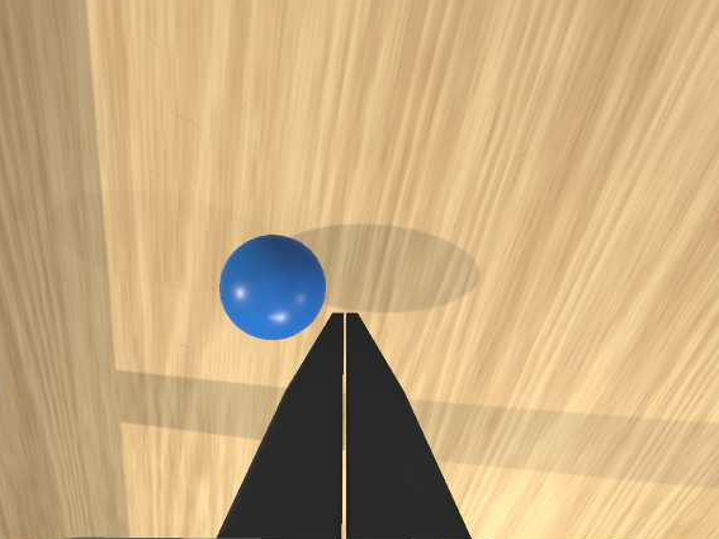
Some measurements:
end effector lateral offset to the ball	4.1 centimeters to the left
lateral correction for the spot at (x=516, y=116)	10.2 centimeters to the right
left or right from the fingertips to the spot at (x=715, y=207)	right
